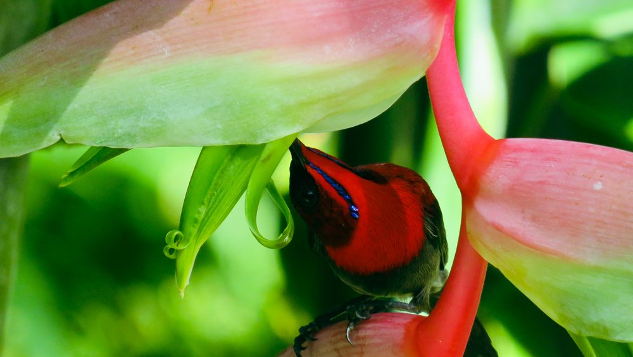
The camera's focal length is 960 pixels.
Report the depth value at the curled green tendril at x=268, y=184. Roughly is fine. The distance between the lens and the curled green tendril at x=268, y=184 is 309 mm.
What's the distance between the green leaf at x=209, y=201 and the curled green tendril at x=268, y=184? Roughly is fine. The distance from the green leaf at x=209, y=201 to the curled green tendril at x=268, y=184 is 33 mm.
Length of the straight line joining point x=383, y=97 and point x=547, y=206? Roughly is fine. The 3D distance between point x=383, y=97 and point x=547, y=206 comes to 56 mm.
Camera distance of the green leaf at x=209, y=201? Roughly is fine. From the lens, the green leaf at x=209, y=201 is about 280 mm away.
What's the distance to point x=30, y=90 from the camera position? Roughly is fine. The camera sees point x=30, y=90 at a depth of 262 mm.
